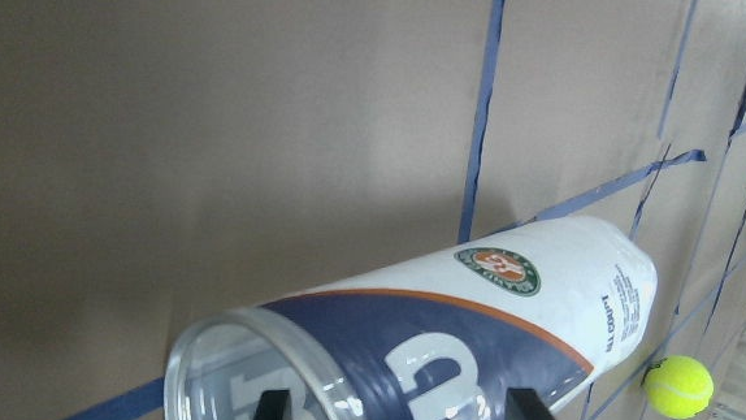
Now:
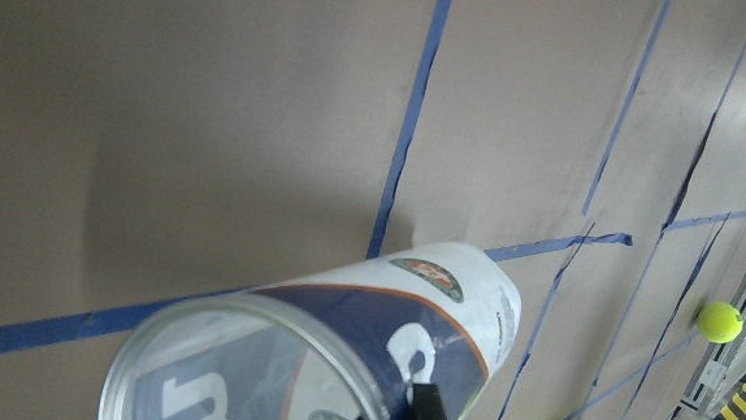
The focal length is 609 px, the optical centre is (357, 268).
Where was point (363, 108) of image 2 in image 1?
[443, 69]
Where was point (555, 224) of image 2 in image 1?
[634, 155]
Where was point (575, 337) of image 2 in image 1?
[657, 269]
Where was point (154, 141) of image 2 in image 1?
[235, 156]
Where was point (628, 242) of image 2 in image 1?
[700, 158]
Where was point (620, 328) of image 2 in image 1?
[696, 249]
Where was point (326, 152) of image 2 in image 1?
[412, 128]
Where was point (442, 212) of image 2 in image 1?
[528, 168]
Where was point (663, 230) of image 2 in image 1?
[730, 138]
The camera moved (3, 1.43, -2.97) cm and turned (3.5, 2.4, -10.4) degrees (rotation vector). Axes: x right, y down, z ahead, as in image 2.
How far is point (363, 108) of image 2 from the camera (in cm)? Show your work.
Match in image 1: (443, 69)
Lens distortion: small
With the camera's turn undone = (443, 69) rotated by (-3.5, -2.4, 10.4) degrees = (446, 126)
Disparity in x = 446 - 363 = 83 px
Pixels from centre = 446 - 357 = 89 px
Depth = (focal length · move right - pixels from centre · move ahead) / disparity = (609 · 3 - 89 · (-2.97)) / 83 = (1827 - (-264.33)) / 83 = 2091.33 / 83 = 25.2 cm
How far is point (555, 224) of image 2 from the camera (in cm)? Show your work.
Match in image 1: (634, 155)
Lens distortion: small
With the camera's turn undone = (634, 155) rotated by (-3.5, -2.4, 10.4) degrees = (614, 243)
Disparity in x = 614 - 555 = 59 px
Pixels from centre = 614 - 357 = 257 px
Depth = (focal length · move right - pixels from centre · move ahead) / disparity = (609 · 3 - 257 · (-2.97)) / 59 = (1827 - (-763.29)) / 59 = 2590.29 / 59 = 43.9 cm
